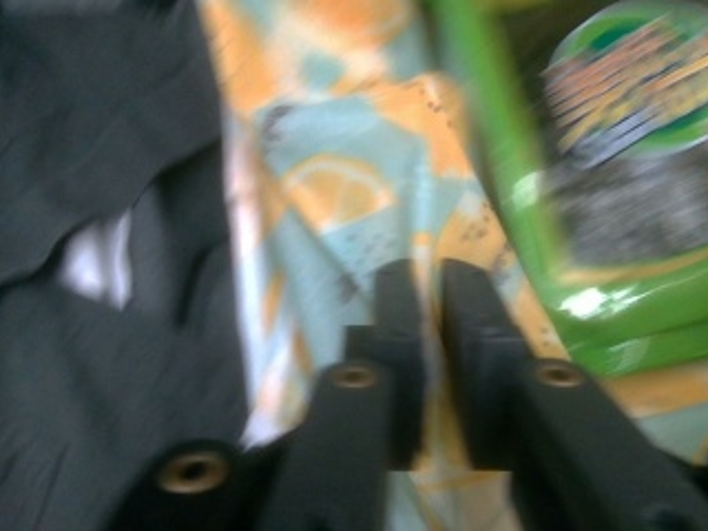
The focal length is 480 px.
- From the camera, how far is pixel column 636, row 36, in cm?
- From the viewpoint of this photo, pixel column 636, row 36 is 11.3cm away.
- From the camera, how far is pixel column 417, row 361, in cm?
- From the viewpoint of this photo, pixel column 417, row 361 is 7.6cm away.
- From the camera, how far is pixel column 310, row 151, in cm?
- From the viewpoint of this photo, pixel column 310, row 151 is 12.6cm away.
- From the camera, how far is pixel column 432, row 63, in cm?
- From the viewpoint of this photo, pixel column 432, row 63 is 13.6cm away.
